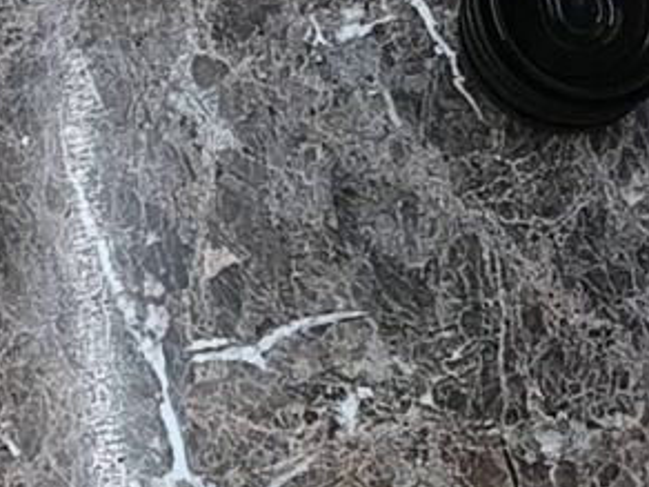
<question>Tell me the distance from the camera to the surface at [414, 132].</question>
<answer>Maybe 31.6 centimetres.</answer>
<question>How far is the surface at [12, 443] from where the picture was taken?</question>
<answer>It's 29.5 centimetres away.</answer>
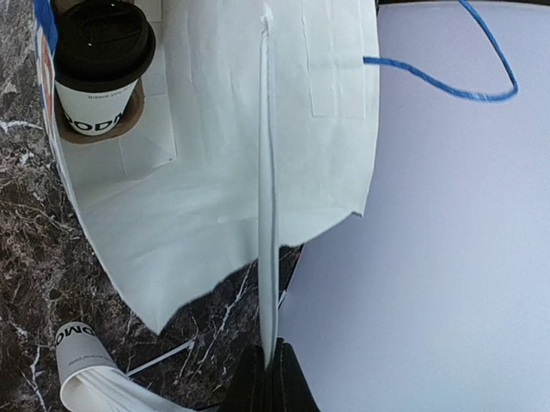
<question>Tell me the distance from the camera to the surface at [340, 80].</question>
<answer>Maybe 17.8 centimetres.</answer>
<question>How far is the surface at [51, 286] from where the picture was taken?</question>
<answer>It's 29.6 centimetres away.</answer>
